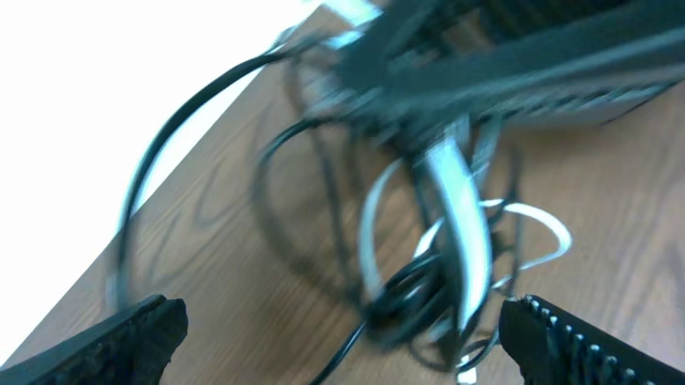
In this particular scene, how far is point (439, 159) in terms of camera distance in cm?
7.9

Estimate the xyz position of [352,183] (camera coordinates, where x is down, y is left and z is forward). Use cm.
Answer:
(-1.1, -0.9, 39.0)

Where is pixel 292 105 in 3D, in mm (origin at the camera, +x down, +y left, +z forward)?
(-122, 72, 483)

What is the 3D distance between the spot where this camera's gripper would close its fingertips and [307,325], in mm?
246

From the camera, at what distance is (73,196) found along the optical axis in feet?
1.28

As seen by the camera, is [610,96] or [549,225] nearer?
[610,96]

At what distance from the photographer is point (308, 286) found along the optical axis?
0.34 m

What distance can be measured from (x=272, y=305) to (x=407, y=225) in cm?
15.5

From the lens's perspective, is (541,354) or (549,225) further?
(549,225)

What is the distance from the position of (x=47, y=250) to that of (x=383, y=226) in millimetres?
378

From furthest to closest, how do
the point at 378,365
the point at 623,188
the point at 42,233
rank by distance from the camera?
1. the point at 42,233
2. the point at 623,188
3. the point at 378,365

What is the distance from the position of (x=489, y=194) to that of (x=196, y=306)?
0.32 metres

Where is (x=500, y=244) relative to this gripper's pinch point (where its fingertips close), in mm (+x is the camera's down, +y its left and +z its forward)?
(13, -142, 219)

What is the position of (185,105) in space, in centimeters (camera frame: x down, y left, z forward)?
(-11.8, 21.5, 46.7)

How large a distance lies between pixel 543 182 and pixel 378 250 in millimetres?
172

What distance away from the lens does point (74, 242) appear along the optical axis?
16.07 inches

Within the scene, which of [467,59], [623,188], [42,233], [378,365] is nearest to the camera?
[467,59]

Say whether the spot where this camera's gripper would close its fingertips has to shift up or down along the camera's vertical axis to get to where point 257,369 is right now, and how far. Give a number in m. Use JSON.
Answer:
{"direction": "down", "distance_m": 0.126}

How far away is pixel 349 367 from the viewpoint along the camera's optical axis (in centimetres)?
29.4

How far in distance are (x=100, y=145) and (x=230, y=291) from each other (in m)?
0.23

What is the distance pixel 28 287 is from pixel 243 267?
0.813 ft

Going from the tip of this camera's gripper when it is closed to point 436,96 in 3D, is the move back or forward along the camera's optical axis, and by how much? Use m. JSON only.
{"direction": "back", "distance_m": 0.021}

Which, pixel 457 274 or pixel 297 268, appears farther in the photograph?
pixel 297 268

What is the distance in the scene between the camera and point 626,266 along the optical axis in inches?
10.96

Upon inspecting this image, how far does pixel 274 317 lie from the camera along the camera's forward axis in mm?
334

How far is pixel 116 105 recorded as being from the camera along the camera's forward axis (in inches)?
15.59

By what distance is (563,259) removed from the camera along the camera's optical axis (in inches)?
11.57
